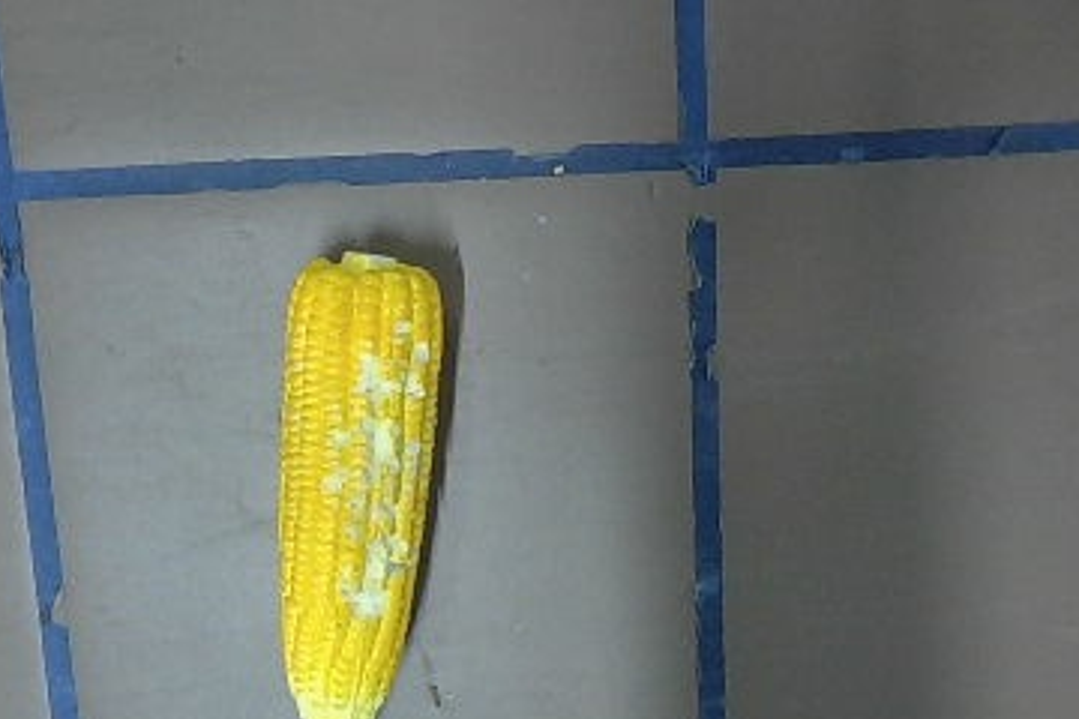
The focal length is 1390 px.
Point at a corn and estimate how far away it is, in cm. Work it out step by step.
Position in the image: (364, 316)
Edge pixels: (278, 509), (425, 519)
Span in pixels = sqrt((425 - 278)^2 + (519 - 509)^2) = 147 px
Physical span ≈ 4.9 cm
Distance from the camera = focal length * physical span / span in pixels = 1390 * 4.9 / 147 = 46.3 cm
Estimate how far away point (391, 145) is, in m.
0.476
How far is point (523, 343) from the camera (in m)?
0.491
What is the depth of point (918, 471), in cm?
50.0
